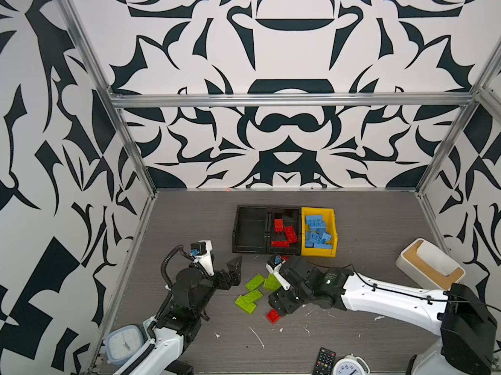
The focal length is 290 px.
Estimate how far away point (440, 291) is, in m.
0.48
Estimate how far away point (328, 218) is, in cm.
108.4
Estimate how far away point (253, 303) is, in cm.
90.0
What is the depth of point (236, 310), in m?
0.90
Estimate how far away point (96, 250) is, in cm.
90.3
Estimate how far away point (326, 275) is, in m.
0.62
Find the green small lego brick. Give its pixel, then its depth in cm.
(256, 281), 95.9 cm
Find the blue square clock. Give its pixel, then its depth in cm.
(121, 342), 80.9 cm
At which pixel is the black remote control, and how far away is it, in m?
(324, 363), 0.792 m
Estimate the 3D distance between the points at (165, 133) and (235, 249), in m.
0.51
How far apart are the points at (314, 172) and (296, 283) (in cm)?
69.5
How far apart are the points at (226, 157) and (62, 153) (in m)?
0.55
